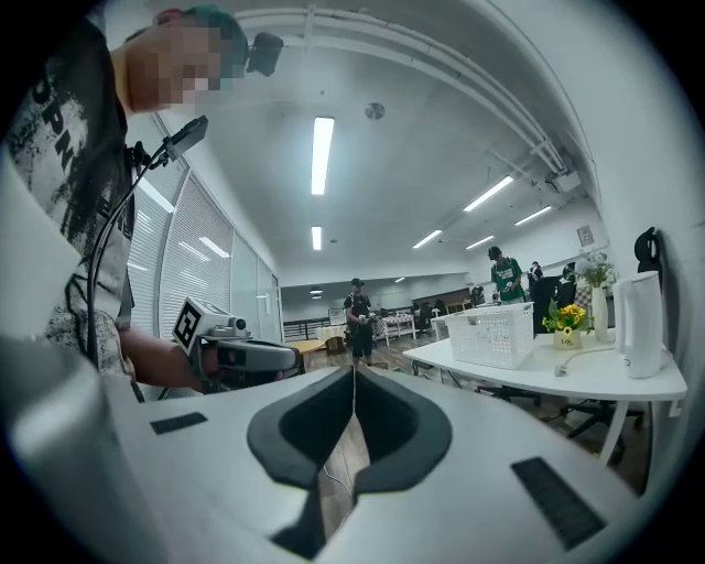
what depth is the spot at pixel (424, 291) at Estimated at 670cm.
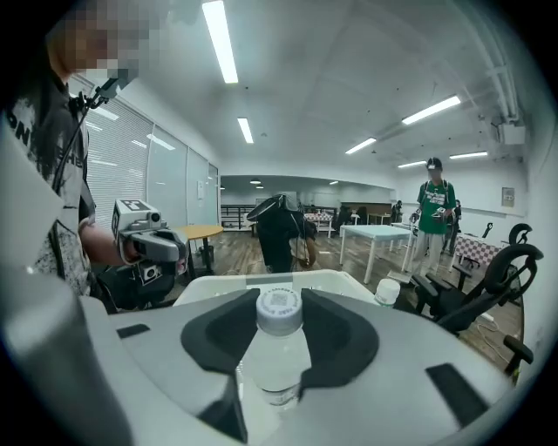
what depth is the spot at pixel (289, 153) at Estimated at 457cm.
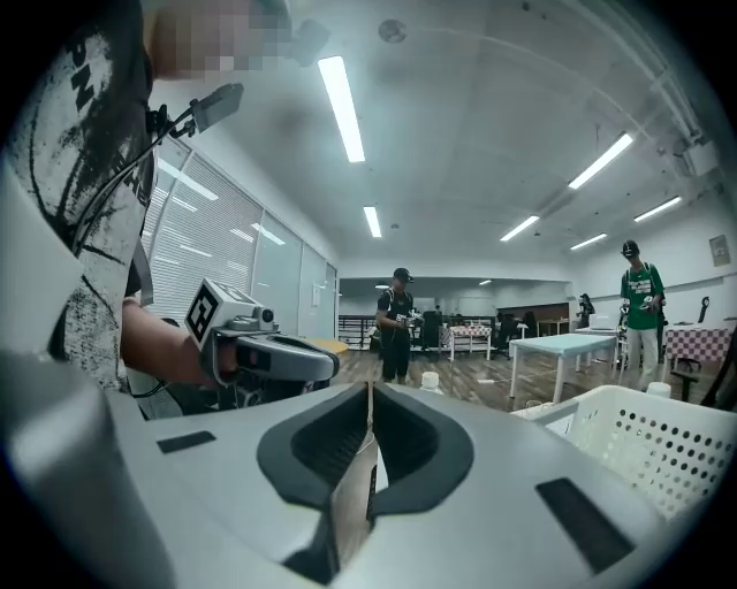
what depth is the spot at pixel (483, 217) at Estimated at 389cm.
